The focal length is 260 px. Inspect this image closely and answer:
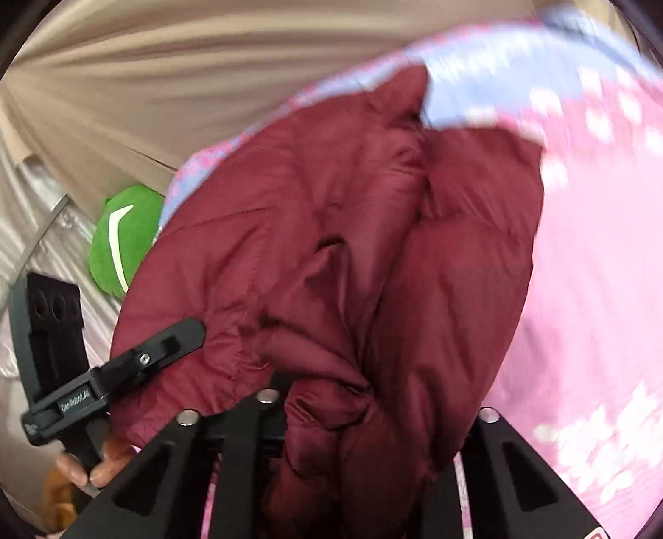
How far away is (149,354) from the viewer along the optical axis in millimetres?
100

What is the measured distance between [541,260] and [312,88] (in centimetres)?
49.6

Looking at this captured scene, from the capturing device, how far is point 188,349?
0.109 meters

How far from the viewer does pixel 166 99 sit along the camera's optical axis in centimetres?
41.1

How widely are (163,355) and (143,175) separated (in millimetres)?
765

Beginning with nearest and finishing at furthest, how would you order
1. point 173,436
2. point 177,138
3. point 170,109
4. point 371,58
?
point 173,436
point 371,58
point 170,109
point 177,138

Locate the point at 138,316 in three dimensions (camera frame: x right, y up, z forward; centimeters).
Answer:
(-11.0, -2.5, 11.7)

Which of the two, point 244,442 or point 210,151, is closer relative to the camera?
point 244,442

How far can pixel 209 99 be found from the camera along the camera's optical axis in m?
0.435

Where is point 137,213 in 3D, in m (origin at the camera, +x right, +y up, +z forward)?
(-0.580, 0.174, 0.608)

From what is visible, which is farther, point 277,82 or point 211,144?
point 211,144

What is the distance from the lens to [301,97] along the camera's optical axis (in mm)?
437

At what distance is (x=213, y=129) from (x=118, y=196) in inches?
16.52

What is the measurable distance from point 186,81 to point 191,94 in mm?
39

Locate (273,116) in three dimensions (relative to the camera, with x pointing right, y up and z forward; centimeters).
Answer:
(-12.3, 32.8, 47.8)

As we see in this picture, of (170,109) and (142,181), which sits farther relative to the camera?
(142,181)

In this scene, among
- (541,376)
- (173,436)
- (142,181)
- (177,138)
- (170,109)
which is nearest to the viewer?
(173,436)

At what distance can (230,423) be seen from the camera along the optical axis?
0.205 feet

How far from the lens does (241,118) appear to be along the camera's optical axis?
0.502m

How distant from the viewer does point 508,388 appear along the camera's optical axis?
0.340ft

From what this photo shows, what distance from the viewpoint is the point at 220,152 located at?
53.6 centimetres

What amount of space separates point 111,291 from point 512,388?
3.230ft

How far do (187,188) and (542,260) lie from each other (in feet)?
2.197
